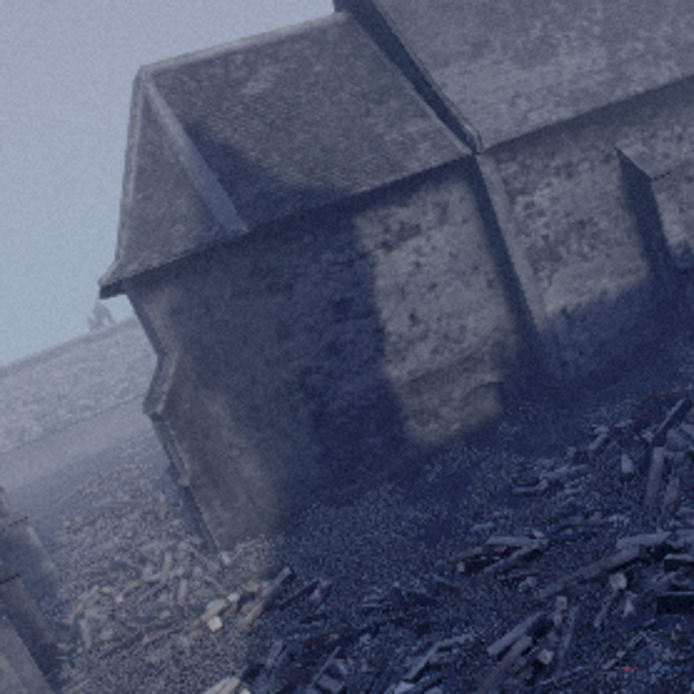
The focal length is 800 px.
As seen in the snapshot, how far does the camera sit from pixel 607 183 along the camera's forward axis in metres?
21.7

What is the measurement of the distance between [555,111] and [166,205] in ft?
32.6

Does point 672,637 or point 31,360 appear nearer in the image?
point 672,637

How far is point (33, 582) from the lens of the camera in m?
24.1

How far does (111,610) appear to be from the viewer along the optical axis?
18.6 meters

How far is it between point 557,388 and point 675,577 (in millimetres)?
11991

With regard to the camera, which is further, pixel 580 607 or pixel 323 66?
pixel 323 66

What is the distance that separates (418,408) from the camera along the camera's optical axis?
20.5 m

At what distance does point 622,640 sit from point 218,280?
13.7 metres

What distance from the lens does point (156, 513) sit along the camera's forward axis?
93.2 feet

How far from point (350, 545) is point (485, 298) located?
8.20 meters

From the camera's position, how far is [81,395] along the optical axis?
6909cm

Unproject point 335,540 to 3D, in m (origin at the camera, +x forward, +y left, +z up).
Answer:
(17.49, 0.21, -4.33)

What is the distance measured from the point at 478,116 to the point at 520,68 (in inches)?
92.0

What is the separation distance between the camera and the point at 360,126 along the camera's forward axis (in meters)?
21.2

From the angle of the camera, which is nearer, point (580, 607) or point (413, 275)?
point (580, 607)

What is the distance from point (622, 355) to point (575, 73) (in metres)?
7.56

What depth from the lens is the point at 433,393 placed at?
20.7 meters

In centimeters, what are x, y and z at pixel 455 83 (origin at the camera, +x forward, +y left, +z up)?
(2163, -293, 658)

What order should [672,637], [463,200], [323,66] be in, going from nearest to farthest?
[672,637] → [463,200] → [323,66]

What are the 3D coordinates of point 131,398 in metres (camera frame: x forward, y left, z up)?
(68.36, 17.03, -4.64)

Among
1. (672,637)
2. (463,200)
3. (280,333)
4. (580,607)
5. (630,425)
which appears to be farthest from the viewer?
(463,200)

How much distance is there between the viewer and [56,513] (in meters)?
42.3
